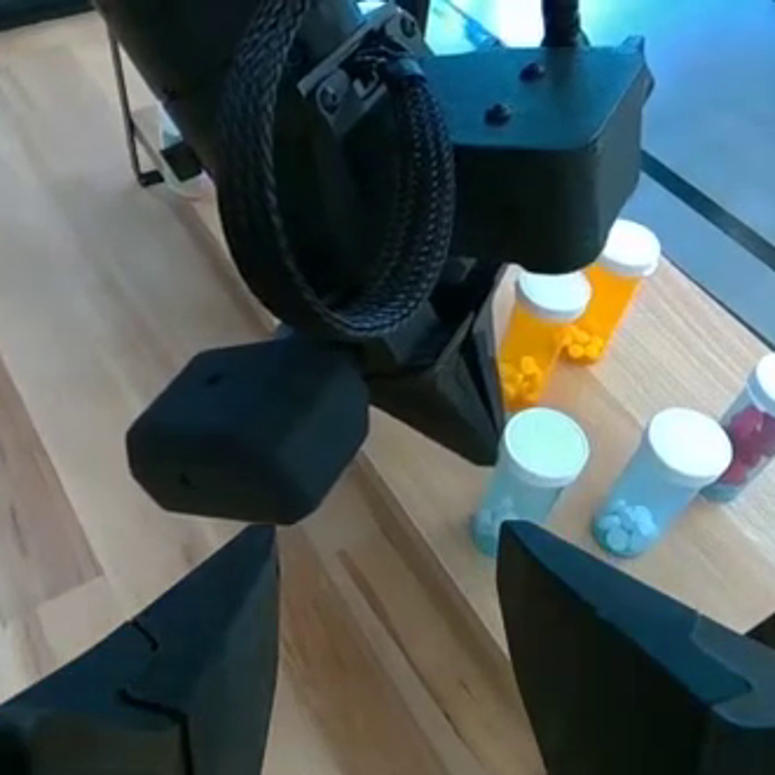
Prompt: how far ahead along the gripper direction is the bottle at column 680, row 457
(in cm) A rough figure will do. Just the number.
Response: 12

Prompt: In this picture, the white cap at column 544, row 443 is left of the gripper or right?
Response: right

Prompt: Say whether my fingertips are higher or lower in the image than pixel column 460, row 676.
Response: higher

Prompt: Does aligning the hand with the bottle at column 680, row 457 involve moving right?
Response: yes

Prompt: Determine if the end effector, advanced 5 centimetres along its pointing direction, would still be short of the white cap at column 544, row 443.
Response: yes

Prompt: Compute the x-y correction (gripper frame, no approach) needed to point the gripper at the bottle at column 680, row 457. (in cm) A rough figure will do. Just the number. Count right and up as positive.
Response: 10, -4

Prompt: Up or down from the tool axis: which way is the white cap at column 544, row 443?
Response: down

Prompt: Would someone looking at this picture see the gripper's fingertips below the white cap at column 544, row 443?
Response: yes

